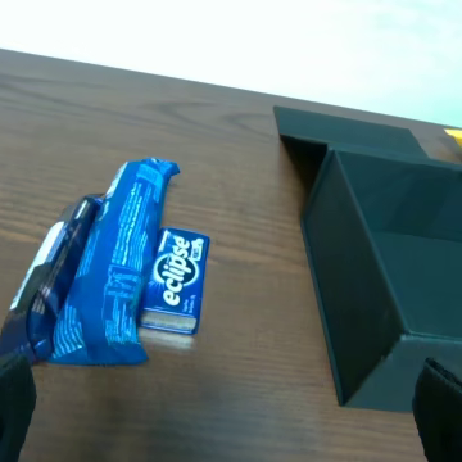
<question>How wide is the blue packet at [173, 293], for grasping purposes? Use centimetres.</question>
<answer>4</answer>
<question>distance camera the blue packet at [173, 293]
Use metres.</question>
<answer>0.27</answer>
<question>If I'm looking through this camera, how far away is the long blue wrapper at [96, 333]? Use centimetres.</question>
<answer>23</answer>
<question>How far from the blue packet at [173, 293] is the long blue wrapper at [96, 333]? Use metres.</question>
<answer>0.06</answer>
